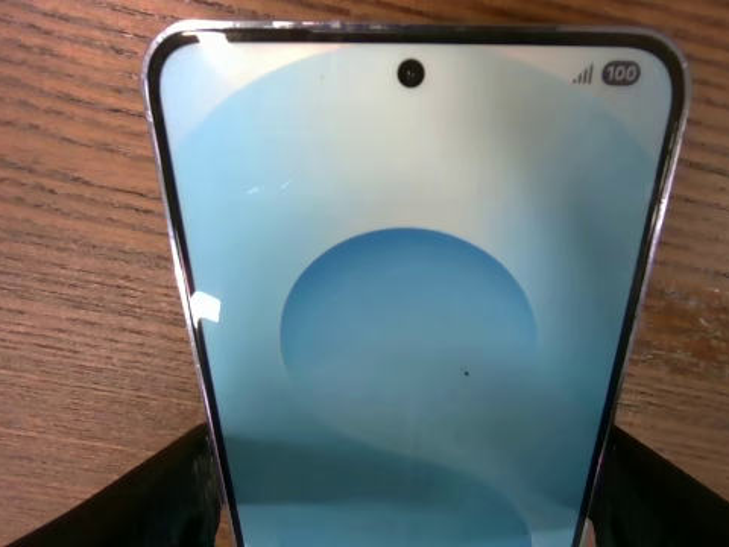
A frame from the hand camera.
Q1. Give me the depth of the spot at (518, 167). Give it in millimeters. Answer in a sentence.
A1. Along the camera's viewing axis, the spot at (518, 167) is 64 millimeters out.

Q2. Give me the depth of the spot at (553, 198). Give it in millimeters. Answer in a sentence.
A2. Along the camera's viewing axis, the spot at (553, 198) is 65 millimeters out.

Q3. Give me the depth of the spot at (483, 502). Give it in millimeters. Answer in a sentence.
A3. Along the camera's viewing axis, the spot at (483, 502) is 86 millimeters out.

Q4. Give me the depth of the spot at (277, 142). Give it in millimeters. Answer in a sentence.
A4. Along the camera's viewing axis, the spot at (277, 142) is 65 millimeters out.

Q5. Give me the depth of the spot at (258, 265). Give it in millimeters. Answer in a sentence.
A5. Along the camera's viewing axis, the spot at (258, 265) is 72 millimeters out.

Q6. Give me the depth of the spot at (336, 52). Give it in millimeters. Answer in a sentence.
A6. Along the camera's viewing axis, the spot at (336, 52) is 61 millimeters out.

